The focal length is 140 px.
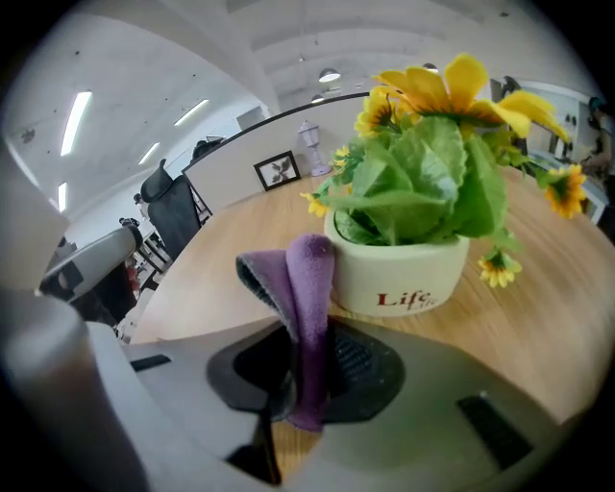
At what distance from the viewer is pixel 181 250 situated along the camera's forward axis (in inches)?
29.63

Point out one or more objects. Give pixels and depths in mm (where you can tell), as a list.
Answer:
- cream pot (399, 280)
- cloth (306, 283): 87 mm

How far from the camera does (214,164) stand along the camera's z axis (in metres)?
0.487

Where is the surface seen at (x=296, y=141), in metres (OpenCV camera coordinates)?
(-0.037, -0.370, 0.463)

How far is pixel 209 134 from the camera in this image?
3.324 meters

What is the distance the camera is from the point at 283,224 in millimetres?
298

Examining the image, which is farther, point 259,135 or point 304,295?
point 259,135

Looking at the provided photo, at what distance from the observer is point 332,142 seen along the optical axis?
0.467 meters

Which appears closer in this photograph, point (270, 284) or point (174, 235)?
point (270, 284)

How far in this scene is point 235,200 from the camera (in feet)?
1.940

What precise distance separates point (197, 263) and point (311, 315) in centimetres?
34.8

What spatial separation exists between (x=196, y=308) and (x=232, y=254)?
125 millimetres

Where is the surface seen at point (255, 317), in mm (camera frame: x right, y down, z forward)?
(-62, 89, 157)

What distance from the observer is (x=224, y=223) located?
443 mm

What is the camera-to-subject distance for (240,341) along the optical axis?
0.201ft

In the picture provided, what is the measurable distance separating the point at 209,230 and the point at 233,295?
1.183 ft

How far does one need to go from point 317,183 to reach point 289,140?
0.694 ft

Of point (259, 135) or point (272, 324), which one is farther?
point (259, 135)
